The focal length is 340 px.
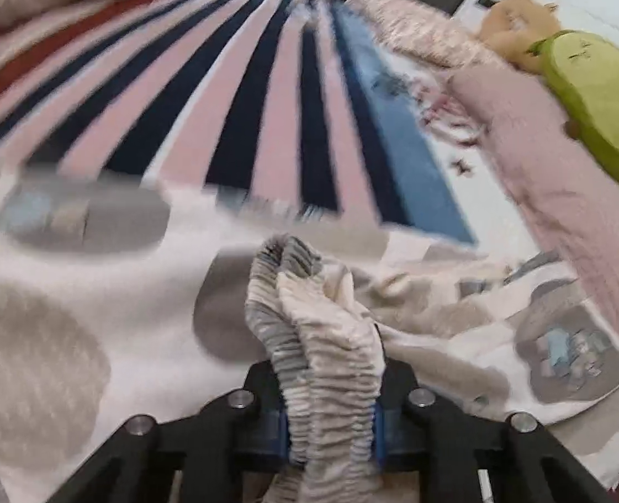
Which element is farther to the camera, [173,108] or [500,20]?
[500,20]

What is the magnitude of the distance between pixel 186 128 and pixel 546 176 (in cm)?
39.4

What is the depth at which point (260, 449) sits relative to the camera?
0.221ft

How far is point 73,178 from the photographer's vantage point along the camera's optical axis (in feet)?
0.590

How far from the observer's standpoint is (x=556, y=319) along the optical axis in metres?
0.184

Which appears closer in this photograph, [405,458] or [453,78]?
[405,458]

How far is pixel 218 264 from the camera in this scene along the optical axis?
0.168 metres

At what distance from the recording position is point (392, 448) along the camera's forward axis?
66 mm

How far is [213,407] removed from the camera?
0.247 feet

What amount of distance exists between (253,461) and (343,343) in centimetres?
4.1

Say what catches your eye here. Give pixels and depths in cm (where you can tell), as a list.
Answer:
- pants (29, 316)
- gathered elastic waistband (316, 349): 8.9 cm
- striped blanket (244, 95): 31.6 cm

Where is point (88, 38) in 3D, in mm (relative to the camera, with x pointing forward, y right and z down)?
(315, -305, -283)

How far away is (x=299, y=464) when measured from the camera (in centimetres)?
7.8

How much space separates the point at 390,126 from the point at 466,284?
24.1cm

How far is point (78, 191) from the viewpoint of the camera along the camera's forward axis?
0.556 feet

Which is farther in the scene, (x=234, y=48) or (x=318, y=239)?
(x=234, y=48)

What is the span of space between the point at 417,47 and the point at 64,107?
0.696m

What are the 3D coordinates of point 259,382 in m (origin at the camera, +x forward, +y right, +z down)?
(0.090, -0.015, 0.037)
